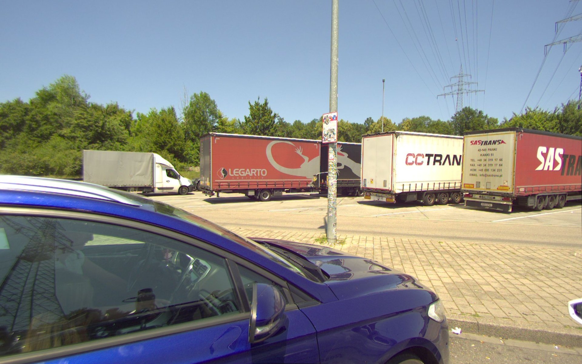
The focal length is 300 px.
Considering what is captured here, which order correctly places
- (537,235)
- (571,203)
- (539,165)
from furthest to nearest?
1. (571,203)
2. (539,165)
3. (537,235)

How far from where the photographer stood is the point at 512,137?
46.3ft

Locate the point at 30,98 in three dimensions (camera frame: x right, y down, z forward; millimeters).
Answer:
(-36947, -11580, 41978)

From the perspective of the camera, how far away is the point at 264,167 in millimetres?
18990

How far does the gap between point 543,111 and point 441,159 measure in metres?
31.0

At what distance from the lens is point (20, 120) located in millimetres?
38054

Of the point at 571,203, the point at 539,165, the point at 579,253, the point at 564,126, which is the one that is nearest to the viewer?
the point at 579,253

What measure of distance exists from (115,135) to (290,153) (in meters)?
28.7

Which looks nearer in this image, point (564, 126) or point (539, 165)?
point (539, 165)

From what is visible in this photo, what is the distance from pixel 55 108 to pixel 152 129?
1401 centimetres

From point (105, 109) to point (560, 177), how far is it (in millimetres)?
51935

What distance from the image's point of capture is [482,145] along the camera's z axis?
15319 mm

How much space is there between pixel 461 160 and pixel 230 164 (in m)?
13.0

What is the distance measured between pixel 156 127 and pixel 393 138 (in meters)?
30.6

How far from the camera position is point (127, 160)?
70.1ft

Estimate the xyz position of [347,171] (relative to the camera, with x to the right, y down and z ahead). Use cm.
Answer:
(408, -92, 2223)

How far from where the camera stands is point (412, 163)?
54.8ft

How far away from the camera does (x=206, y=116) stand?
40806mm

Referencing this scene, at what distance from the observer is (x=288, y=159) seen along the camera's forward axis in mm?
19901

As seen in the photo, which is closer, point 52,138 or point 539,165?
point 539,165

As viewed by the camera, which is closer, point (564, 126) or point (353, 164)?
point (353, 164)

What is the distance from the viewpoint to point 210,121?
40.9m

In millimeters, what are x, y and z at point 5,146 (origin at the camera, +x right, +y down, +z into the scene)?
(-35925, -4568, 37205)
